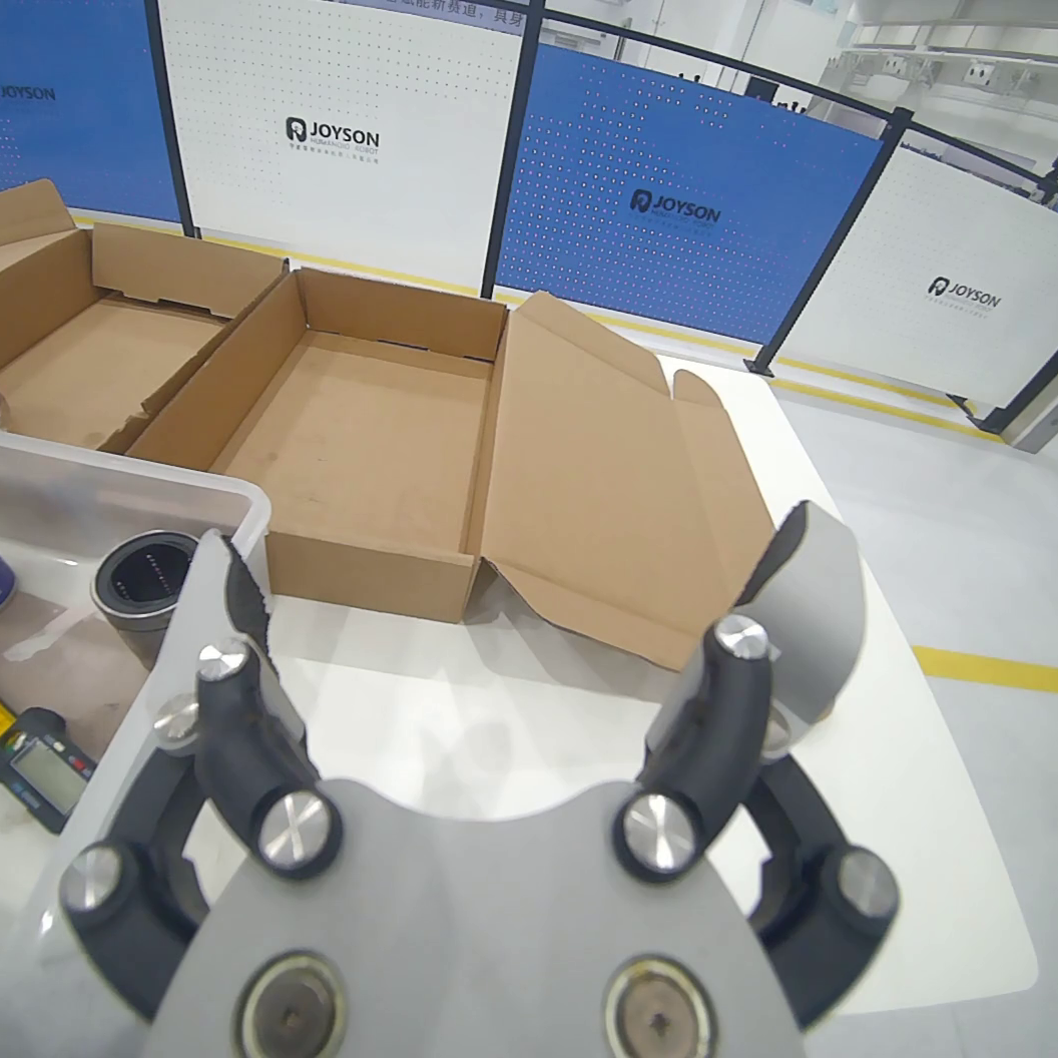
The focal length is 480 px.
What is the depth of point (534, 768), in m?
0.258
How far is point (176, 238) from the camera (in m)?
0.449
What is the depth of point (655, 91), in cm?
172.9
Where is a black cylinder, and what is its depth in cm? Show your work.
Pixel: (142, 583)
Opposite edges: (119, 636), (156, 530)
Apparent size = sqrt((156 - 119)^2 + (636 - 530)^2) = 112 px
Physical size ≈ 5.2 cm
Distance from the camera = focal length * physical size / apparent size = 480 * 5.2 / 112 = 22.3 cm
